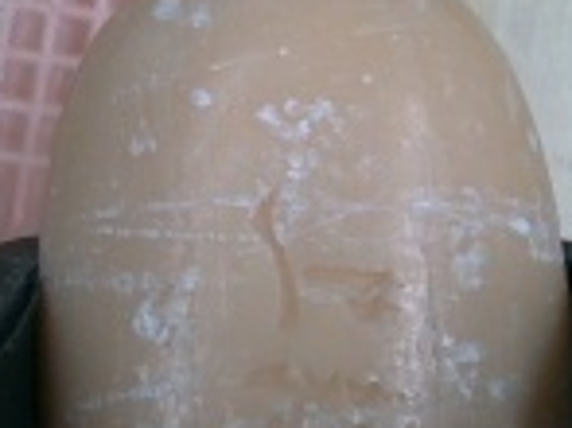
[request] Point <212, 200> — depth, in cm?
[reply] 7.6 centimetres.
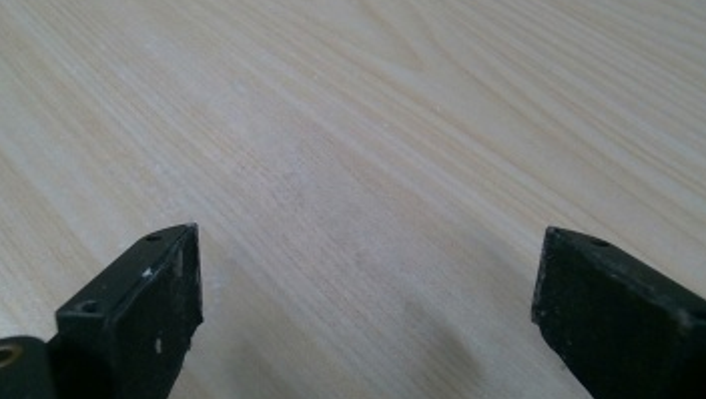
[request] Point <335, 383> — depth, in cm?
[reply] 11.1 centimetres.
